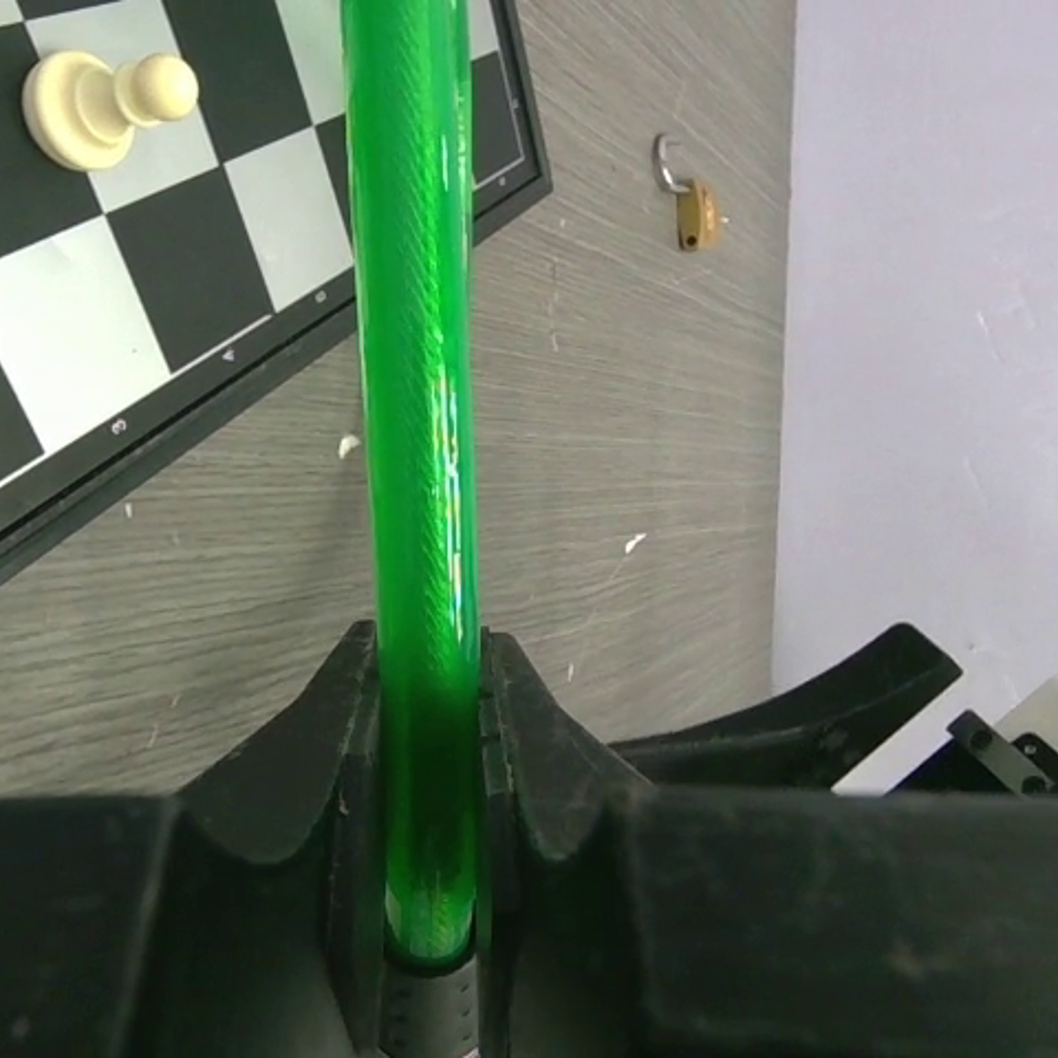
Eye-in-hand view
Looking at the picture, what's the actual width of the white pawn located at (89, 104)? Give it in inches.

0.7 in

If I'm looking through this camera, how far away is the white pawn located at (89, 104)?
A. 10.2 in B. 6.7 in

B.

